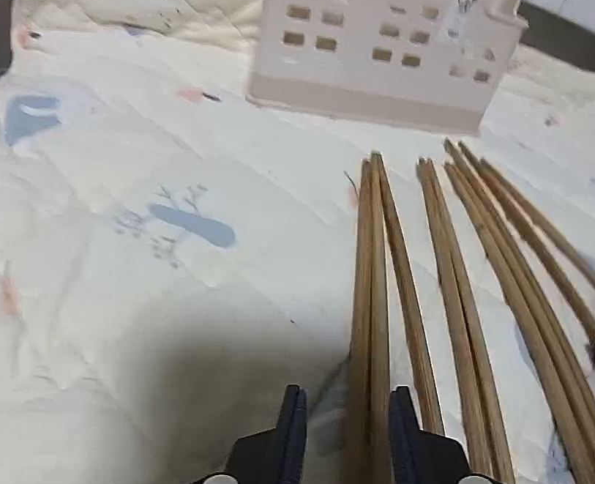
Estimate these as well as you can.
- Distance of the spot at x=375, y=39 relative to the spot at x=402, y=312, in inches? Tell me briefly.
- The distance of the spot at x=402, y=312 from the spot at x=375, y=39 is about 7.5in.
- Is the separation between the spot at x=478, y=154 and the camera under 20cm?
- no
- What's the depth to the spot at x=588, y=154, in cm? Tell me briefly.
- The distance from the camera to the spot at x=588, y=154 is 39.6cm.
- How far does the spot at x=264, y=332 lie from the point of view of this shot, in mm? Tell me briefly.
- Measured from the camera, the spot at x=264, y=332 is 177mm away.
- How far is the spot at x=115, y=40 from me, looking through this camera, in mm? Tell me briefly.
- Seen from the camera, the spot at x=115, y=40 lies at a depth of 328mm.
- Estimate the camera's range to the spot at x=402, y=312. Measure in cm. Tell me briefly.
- In this image, the depth of the spot at x=402, y=312 is roughly 19.8cm.
